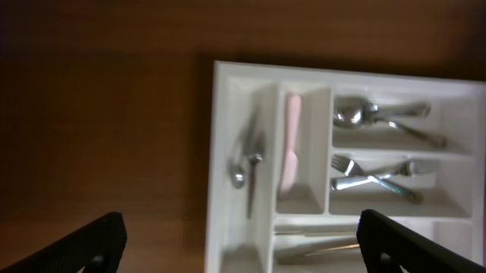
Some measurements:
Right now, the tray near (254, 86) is 30.2 cm from the gripper tips.
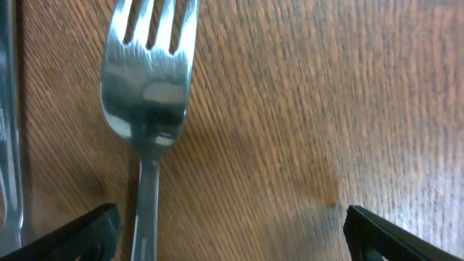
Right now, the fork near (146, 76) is 6.2 cm from the gripper tips.
